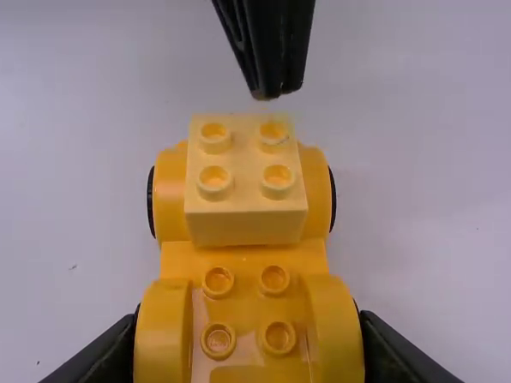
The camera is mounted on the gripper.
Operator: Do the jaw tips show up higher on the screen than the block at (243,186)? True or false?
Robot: false
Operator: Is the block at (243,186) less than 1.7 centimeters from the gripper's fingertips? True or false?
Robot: false
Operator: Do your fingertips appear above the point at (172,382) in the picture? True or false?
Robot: true
